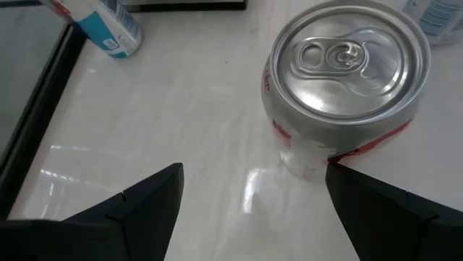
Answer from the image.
> Can you see if the can seen at <346, 69> is left of the fingertips?
nope
